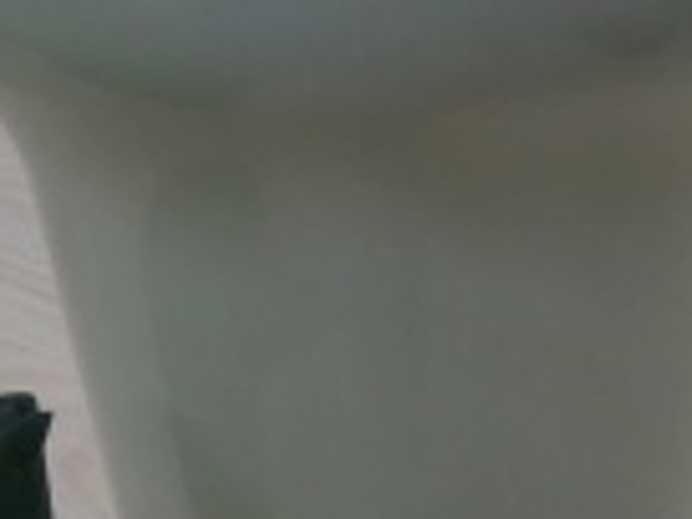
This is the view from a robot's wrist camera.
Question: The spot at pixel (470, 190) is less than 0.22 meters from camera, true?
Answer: yes

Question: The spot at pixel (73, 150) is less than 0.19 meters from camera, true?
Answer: yes

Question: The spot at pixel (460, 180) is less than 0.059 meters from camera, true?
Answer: no

